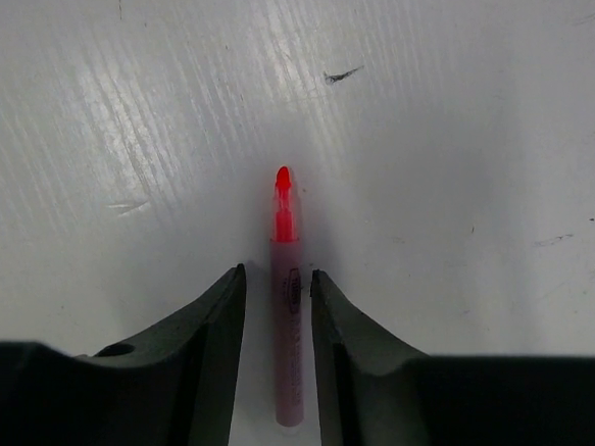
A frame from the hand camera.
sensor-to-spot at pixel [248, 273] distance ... 154 mm.
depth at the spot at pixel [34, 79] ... 135 mm.
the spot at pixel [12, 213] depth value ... 143 mm.
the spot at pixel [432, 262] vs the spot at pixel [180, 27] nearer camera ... The spot at pixel [180, 27].
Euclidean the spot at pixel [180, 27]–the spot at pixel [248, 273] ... 90 mm.
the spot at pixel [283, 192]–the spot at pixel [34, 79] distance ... 93 mm.
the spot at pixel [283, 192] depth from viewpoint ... 145 mm.
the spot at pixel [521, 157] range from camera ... 154 mm.
